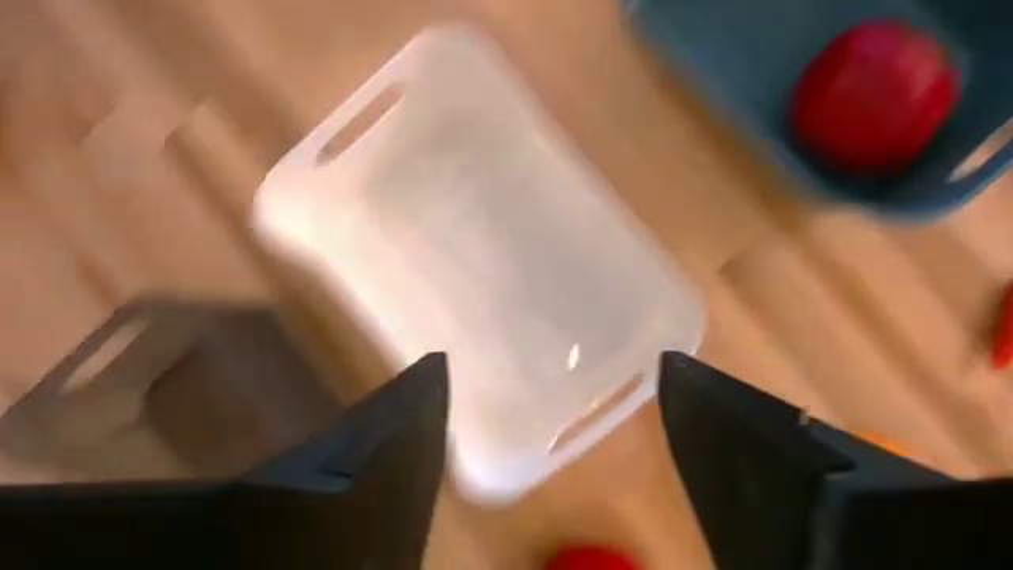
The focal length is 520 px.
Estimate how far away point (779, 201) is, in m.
0.298
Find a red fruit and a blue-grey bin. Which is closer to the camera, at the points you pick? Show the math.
Red fruit: at (877, 92), depth ≈ 23.4 cm
Blue-grey bin: at (739, 45), depth ≈ 29.1 cm
Comparison: 23.4 < 29.1
Closer to the camera: red fruit
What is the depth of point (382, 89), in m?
0.241
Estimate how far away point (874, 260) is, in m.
0.294
